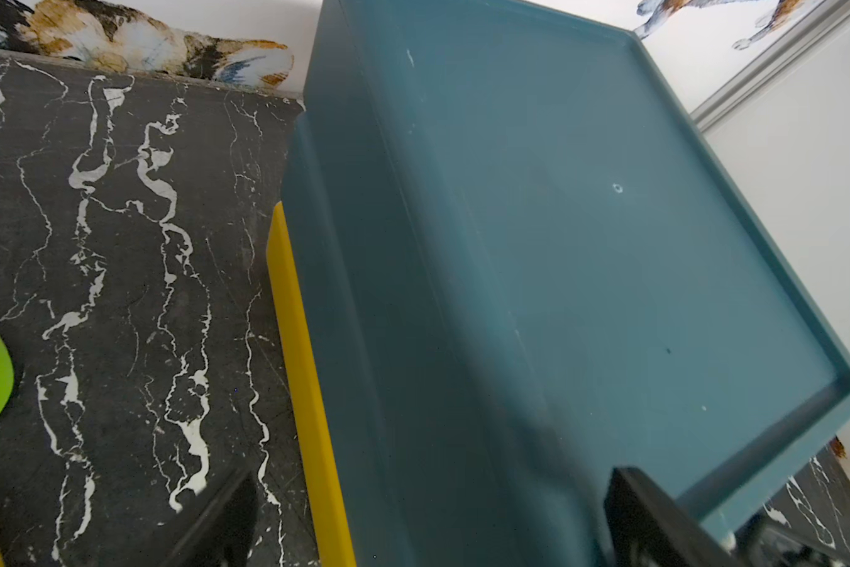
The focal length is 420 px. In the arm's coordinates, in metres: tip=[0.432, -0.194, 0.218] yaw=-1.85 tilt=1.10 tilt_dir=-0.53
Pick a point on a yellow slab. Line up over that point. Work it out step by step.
Yellow slab: pixel (339, 566)
Where the gripper would land: (281, 526)
Error right in the image ≈ 0.022 m
Error up in the image ≈ -0.018 m
Image right, in the arm's axes = (cos(yaw), sin(yaw)) = (cos(-1.85), sin(-1.85)) = (-0.276, -0.961)
Image up, in the arm's axes = (-sin(yaw), cos(yaw)) = (0.961, -0.276)
Move = error right * image right + error up * image up = 0.022 * (-0.276, -0.961) + (-0.018) * (0.961, -0.276) = (-0.023, -0.016) m
Target = tip + move = (0.432, -0.194) + (-0.023, -0.016) = (0.409, -0.210) m
Distance to move = sqrt((-0.023)^2 + (-0.016)^2) = 0.028 m
Lined up before moving (within 0.02 m)? 0.028 >= 0.02, so no
